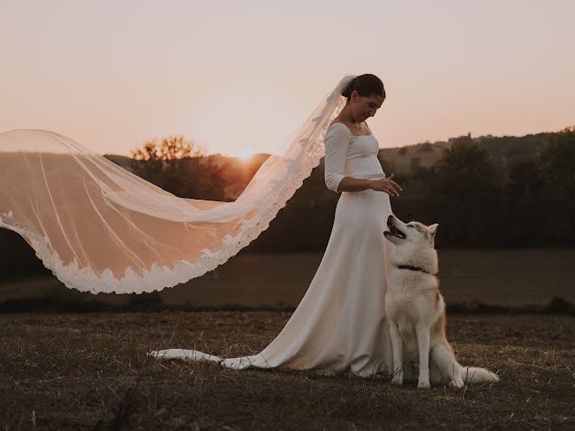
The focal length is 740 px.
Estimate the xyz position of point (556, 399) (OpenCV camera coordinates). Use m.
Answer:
(2.63, 1.80, 7.17)

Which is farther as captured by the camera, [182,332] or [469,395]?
[182,332]

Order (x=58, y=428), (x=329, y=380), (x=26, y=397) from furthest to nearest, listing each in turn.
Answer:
(x=329, y=380) → (x=26, y=397) → (x=58, y=428)

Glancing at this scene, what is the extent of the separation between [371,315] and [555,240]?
89.6ft

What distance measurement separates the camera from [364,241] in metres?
7.92

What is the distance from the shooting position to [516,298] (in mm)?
26788

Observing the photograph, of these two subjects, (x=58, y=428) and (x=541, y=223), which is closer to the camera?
(x=58, y=428)

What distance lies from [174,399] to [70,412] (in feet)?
2.77

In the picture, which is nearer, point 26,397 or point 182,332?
point 26,397

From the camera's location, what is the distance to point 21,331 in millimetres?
11704

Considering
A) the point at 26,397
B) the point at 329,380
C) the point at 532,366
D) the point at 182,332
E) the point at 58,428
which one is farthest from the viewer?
the point at 182,332

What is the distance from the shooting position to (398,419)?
19.1 ft

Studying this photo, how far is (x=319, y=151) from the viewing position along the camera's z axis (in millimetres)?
8704

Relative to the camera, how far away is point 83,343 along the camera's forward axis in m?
9.82

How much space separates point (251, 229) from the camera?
8.42 m

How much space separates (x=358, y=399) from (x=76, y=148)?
4905 mm

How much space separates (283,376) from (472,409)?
76.5 inches

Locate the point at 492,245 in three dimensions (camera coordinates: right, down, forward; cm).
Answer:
(921, 133, 3304)

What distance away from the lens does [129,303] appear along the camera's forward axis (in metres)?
25.8

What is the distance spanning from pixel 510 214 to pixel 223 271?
13509mm

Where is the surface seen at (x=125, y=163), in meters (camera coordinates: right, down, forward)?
(-8.00, -2.56, 36.70)

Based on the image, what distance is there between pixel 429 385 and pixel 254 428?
2.42m

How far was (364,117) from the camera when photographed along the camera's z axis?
802 cm
